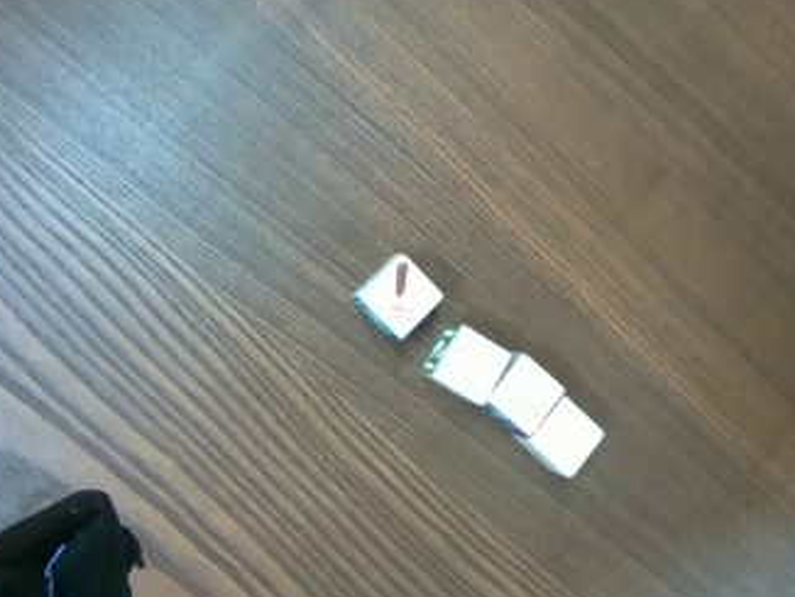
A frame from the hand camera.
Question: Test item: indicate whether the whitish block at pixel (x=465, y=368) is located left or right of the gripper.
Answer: left

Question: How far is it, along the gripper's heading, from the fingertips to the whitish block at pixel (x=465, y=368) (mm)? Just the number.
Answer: 254

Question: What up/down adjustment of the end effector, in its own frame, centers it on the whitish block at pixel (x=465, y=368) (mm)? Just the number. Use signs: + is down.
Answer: 150

